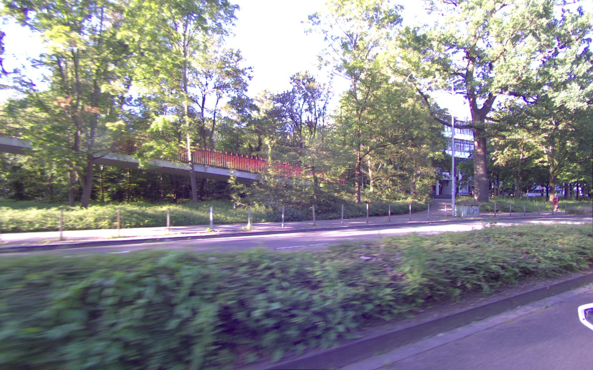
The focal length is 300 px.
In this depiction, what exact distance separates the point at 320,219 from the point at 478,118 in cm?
1918

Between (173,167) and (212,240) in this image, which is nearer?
(212,240)

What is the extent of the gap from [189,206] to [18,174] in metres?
12.1

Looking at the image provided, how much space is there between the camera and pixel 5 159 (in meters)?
21.2

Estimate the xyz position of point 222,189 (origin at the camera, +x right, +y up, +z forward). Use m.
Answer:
(-7.59, -0.19, 30.13)

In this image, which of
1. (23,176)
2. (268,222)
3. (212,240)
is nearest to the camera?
(212,240)

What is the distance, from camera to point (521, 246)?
523cm

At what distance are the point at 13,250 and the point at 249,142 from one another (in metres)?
24.4

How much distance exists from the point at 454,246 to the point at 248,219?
9.07 m

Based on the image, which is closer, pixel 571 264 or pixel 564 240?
pixel 571 264

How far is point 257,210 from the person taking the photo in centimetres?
1630

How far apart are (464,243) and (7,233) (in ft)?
44.8

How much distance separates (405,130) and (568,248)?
12808 mm

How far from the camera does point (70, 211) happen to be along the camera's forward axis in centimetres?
1255

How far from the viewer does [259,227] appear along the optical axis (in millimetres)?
12540

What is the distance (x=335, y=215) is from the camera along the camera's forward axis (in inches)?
686

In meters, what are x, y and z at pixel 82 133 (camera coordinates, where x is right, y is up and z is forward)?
(-10.32, 2.47, 14.51)

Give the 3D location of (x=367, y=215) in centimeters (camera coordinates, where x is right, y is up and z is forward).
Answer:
(416, -163, 1837)

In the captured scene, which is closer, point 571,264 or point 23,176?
point 571,264

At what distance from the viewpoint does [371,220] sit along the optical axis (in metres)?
15.4

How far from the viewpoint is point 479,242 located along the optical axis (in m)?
4.86

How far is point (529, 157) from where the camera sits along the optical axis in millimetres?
39828

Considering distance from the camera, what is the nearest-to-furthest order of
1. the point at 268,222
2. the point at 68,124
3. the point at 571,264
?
the point at 571,264, the point at 68,124, the point at 268,222
